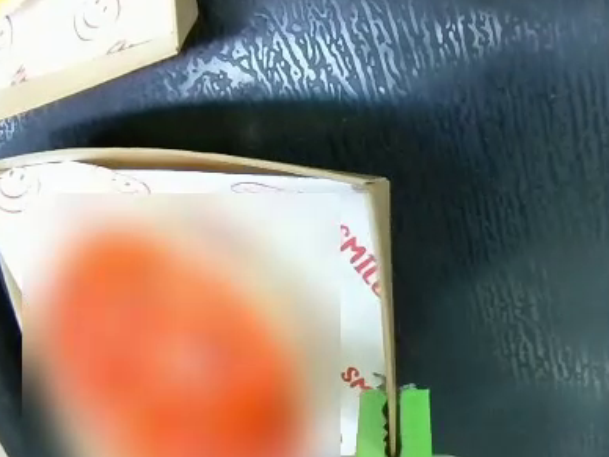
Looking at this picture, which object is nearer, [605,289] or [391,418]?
[391,418]

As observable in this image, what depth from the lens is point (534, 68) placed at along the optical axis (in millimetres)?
145

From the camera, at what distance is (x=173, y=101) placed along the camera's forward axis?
0.558ft

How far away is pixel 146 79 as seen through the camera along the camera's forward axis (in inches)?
6.66

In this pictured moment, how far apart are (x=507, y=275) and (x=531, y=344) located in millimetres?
28

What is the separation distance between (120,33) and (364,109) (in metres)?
0.075

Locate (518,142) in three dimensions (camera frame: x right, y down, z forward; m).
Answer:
(0.061, -0.026, 0.154)

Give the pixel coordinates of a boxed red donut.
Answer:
(178, 368)

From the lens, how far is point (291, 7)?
15.3cm

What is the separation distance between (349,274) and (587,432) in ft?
0.417

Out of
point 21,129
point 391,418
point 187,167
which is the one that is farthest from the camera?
point 21,129

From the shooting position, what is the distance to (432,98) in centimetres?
15.5

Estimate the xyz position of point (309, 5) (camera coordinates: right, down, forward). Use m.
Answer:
(0.000, -0.063, 0.152)

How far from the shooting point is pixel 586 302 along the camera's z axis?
0.549 ft

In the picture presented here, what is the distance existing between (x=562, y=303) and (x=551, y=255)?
0.018 metres

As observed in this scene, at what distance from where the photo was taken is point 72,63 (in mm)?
159

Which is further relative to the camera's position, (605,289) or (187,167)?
(605,289)

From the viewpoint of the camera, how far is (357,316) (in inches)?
5.42
